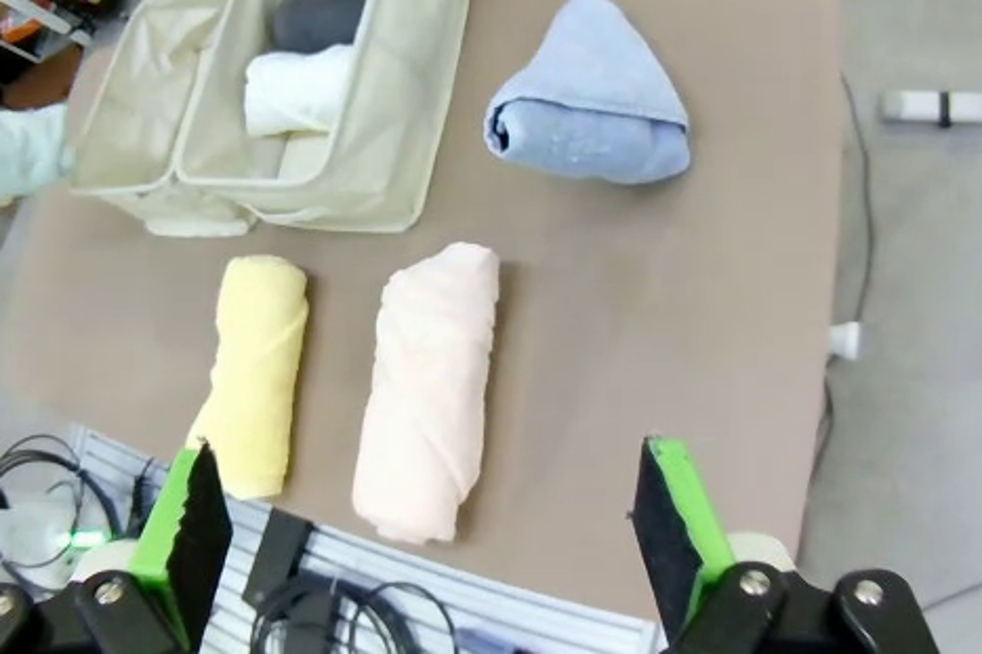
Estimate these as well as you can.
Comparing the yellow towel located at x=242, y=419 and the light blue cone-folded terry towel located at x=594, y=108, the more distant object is the yellow towel.
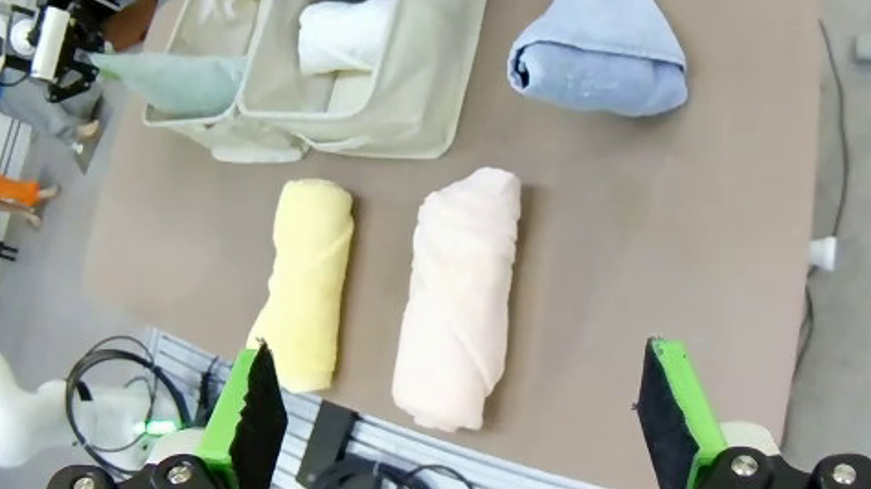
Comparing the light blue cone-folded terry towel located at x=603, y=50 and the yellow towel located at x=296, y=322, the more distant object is the yellow towel.
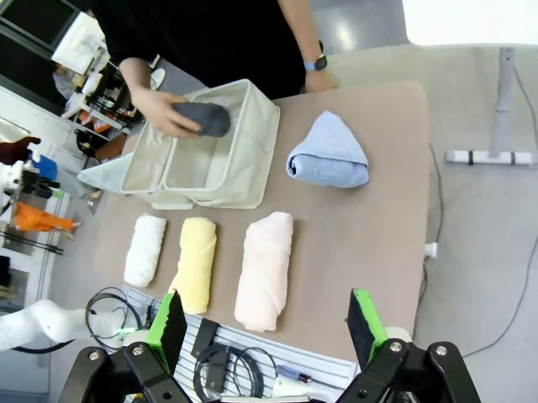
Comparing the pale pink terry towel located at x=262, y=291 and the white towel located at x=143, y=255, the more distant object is the white towel.
